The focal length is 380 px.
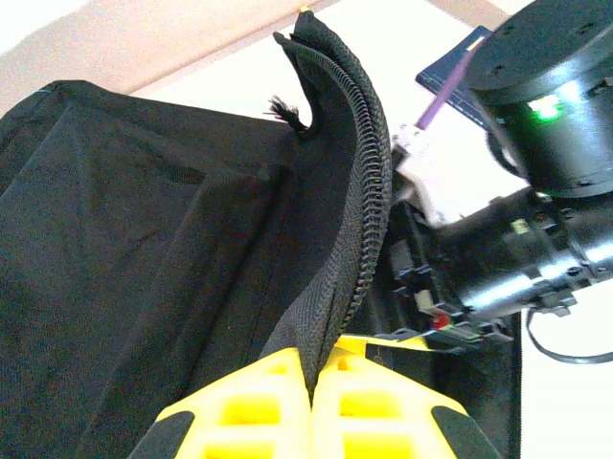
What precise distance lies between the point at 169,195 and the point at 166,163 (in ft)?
0.114

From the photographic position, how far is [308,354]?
0.267 feet

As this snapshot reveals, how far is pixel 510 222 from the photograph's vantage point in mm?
177

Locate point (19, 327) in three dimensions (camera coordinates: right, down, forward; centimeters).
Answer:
(-21.6, 7.5, 27.9)

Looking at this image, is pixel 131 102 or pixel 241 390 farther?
pixel 131 102

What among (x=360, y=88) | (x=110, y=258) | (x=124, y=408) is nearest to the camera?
(x=360, y=88)

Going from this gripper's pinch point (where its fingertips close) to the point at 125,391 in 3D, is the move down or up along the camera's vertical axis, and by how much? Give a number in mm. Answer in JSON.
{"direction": "down", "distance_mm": 79}

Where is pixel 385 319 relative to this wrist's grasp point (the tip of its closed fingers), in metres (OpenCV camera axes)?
(0.038, 0.012, 0.097)

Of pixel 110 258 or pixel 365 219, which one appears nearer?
pixel 365 219

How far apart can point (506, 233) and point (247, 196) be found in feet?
0.724

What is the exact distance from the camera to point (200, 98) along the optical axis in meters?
0.461

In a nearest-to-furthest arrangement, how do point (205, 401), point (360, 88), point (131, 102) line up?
point (205, 401) < point (360, 88) < point (131, 102)

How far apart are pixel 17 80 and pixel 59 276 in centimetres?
22.8

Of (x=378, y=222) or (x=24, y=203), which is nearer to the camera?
(x=378, y=222)

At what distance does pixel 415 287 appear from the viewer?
0.189 m

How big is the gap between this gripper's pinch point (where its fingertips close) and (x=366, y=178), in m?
0.050

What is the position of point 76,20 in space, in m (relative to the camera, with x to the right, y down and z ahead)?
(-0.237, -0.212, 0.381)

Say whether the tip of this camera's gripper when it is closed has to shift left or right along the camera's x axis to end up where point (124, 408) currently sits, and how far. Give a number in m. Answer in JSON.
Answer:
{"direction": "left", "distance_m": 0.126}

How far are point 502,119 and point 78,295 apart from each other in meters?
0.313

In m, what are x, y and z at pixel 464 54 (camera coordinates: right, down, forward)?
(0.215, -0.237, 0.514)

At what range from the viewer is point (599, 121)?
0.124m

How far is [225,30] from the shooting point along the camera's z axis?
51.1 cm

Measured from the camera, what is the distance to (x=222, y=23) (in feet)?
1.644

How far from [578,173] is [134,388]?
0.933ft

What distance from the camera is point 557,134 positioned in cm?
13.1

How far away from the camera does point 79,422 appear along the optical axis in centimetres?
25.4

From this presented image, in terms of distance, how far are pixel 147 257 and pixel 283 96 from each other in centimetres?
26.6
